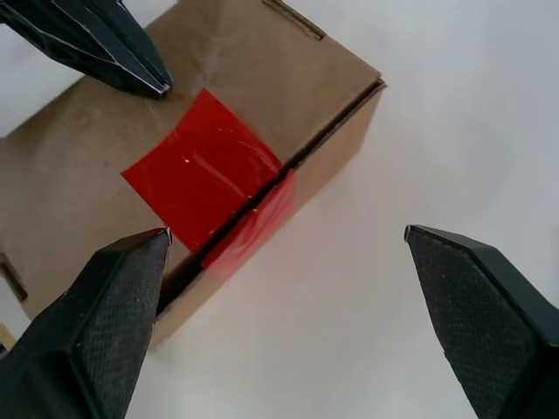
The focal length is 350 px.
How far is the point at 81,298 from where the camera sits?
0.062 m

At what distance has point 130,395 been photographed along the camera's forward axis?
2.83 inches

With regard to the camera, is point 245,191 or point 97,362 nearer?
point 97,362

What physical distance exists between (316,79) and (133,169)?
7.4cm

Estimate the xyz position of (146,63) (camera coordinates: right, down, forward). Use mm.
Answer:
(-46, -52, 121)

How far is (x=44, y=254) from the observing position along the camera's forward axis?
0.112m

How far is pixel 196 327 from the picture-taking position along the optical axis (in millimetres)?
160

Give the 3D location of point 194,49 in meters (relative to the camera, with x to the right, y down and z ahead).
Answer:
(-0.031, -0.062, 0.134)

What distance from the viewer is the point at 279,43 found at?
132mm

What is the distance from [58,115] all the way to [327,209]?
121 millimetres

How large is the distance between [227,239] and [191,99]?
0.054 m

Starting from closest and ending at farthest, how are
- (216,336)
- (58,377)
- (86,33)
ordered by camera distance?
(58,377), (86,33), (216,336)

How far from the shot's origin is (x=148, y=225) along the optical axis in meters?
0.115

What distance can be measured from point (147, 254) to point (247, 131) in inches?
2.32

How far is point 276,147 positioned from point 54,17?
8.5cm

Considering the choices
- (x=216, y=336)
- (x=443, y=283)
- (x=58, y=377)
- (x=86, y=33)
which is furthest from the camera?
(x=216, y=336)

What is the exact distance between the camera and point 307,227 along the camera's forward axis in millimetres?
169

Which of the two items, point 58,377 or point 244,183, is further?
point 244,183

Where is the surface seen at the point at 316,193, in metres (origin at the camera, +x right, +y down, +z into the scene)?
(0.021, -0.008, 0.174)

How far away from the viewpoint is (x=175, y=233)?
0.372ft

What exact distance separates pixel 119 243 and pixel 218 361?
3.66 inches

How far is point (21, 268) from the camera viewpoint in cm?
11.1

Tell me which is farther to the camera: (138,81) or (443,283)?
(138,81)
